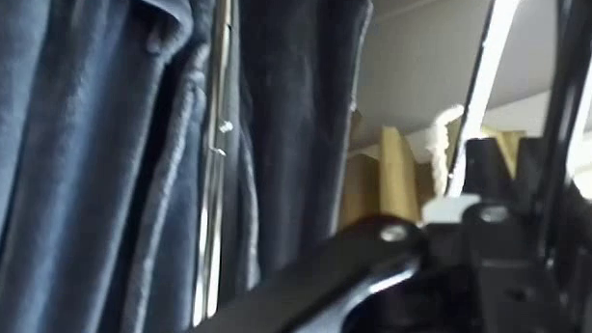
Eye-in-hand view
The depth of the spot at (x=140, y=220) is 60 centimetres.
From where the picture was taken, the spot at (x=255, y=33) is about 93 centimetres away.
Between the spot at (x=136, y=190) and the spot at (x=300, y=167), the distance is 30 centimetres.
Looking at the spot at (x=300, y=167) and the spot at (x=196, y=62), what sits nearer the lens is the spot at (x=196, y=62).
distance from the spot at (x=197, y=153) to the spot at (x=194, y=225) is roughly 6 centimetres
